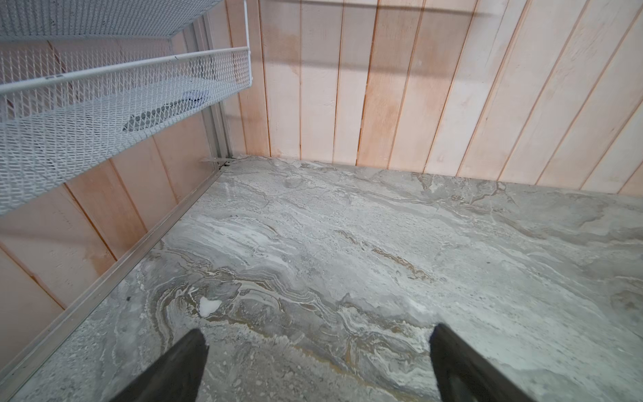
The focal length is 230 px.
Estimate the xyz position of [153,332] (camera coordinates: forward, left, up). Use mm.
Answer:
(194, 146, -107)

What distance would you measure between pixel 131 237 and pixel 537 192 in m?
0.647

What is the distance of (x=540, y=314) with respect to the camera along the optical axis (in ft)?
0.736

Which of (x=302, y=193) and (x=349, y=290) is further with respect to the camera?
(x=302, y=193)

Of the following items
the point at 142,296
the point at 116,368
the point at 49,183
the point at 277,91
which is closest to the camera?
the point at 49,183

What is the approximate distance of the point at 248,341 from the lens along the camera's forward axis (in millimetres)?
192

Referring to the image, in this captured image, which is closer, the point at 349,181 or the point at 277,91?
the point at 349,181

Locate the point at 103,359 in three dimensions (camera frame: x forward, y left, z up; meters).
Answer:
(0.176, 0.174, -0.119)

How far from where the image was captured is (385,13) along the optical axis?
1.193ft

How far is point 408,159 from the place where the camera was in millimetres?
468

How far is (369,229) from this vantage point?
30.9 centimetres

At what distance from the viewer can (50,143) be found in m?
0.147

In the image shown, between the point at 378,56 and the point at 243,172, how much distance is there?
29.6 centimetres

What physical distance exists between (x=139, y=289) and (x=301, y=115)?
0.360 m

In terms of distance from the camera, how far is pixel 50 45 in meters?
0.192

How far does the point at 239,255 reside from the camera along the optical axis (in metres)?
0.264

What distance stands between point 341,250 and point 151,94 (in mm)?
249

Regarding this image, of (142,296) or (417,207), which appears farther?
(417,207)

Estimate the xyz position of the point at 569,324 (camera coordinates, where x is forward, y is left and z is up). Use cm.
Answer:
(21.7, -23.4, -10.9)

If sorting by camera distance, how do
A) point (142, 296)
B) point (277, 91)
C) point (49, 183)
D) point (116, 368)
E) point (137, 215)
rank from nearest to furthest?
1. point (49, 183)
2. point (116, 368)
3. point (142, 296)
4. point (137, 215)
5. point (277, 91)

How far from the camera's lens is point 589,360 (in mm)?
194

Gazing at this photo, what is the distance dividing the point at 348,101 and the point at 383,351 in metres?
0.376

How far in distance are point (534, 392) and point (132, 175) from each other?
47.8cm
